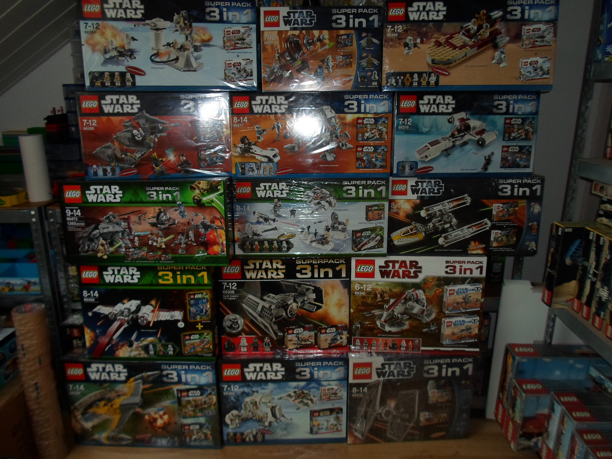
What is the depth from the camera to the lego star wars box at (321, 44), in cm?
146.7
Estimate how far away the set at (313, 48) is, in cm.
146.7
